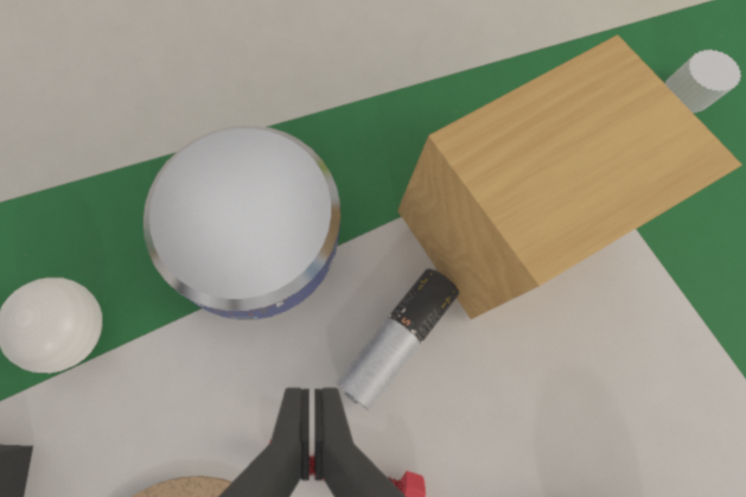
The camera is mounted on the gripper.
Which way should I jog the tool to line it up with the ball at (49, 325), left or right?
a) right b) left
Answer: b
The battery at (397, 338), left of the hand or right of it?
a) left b) right
Answer: b
How big is the sideways gap from the hand to the can at (243, 222), and which way?
a) 1.1 inches left b) 1.1 inches right
Answer: a
What move in the gripper's own frame would carry the fingertips to the block at (555, 174)?
a) 3.2 inches left, 2.0 inches down, 2.3 inches forward b) 3.2 inches right, 2.0 inches up, 2.3 inches forward c) 3.2 inches left, 2.0 inches up, 2.3 inches forward d) 3.2 inches right, 2.0 inches down, 2.3 inches forward
Answer: b
sideways move needed to align with the cap at (703, 80)?
a) 7.5 inches left b) 7.5 inches right
Answer: b
